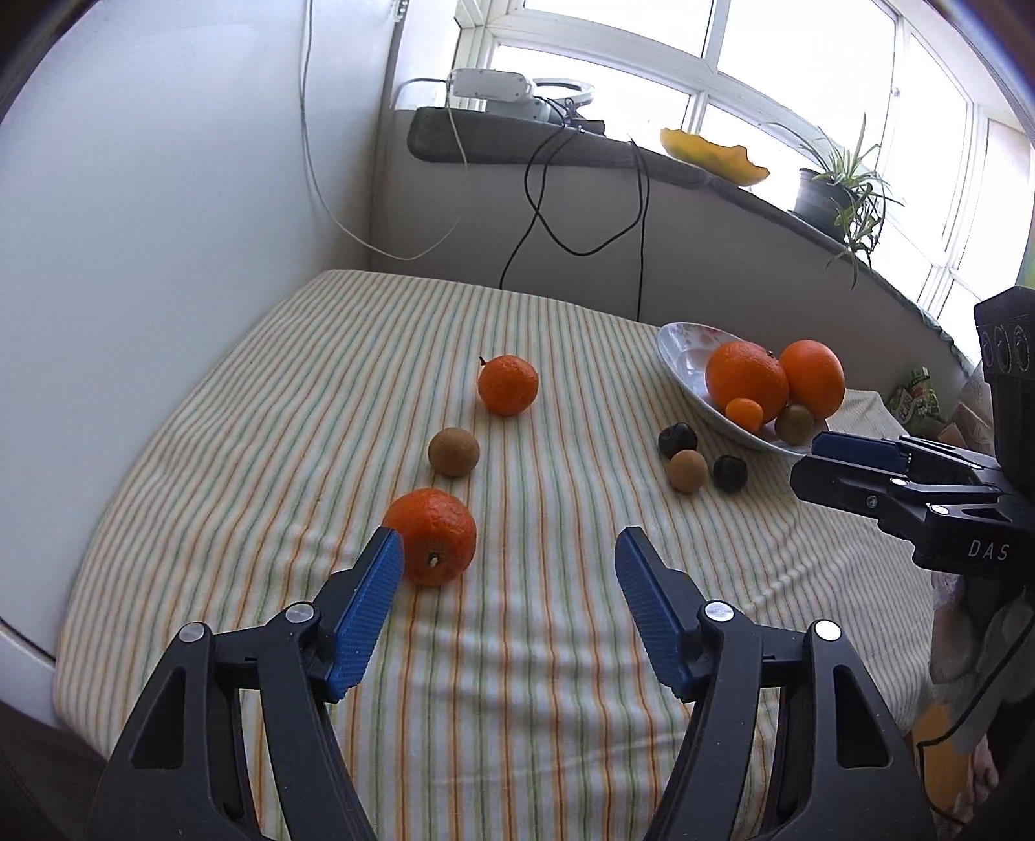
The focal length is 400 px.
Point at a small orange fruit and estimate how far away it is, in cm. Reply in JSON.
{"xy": [436, 526], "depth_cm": 14.0}
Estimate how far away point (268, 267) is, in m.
0.280
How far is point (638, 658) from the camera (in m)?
0.138
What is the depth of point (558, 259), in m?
0.526
